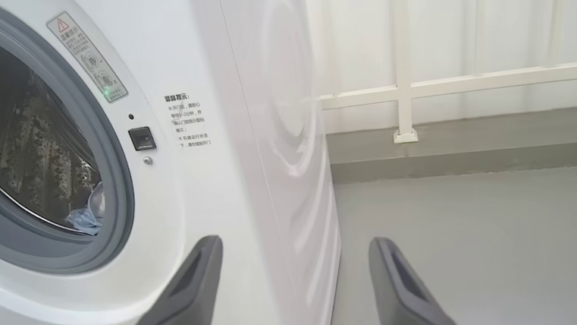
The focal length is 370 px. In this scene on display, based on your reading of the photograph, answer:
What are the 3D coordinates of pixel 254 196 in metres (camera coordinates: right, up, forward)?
(-0.031, -0.031, 0.340)

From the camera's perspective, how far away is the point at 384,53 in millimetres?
1127

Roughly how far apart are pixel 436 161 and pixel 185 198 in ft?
2.87

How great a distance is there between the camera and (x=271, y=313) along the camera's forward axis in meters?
0.38

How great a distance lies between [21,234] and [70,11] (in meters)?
0.35

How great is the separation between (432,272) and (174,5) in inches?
26.18

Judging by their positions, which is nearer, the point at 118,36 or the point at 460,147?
the point at 118,36

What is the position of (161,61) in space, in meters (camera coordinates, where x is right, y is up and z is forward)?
(-0.093, 0.073, 0.290)

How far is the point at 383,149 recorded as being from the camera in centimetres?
114.6

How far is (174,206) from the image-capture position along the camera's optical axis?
1.190ft

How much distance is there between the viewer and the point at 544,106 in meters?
1.16

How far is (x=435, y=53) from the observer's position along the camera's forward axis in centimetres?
111.5

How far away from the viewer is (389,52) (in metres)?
1.12

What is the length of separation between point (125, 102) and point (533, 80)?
1102mm

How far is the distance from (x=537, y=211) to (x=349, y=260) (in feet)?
1.42

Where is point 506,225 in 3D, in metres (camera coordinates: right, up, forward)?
(0.474, -0.138, 0.806)

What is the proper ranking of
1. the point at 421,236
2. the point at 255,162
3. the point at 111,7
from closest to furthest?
the point at 111,7 → the point at 255,162 → the point at 421,236

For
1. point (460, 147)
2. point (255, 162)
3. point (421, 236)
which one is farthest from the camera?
point (460, 147)

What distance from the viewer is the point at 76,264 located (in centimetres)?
44.3

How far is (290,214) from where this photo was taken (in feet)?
1.48

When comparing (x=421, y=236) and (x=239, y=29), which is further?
(x=421, y=236)

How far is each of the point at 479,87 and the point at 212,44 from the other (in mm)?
1001

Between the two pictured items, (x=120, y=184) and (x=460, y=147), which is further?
(x=460, y=147)
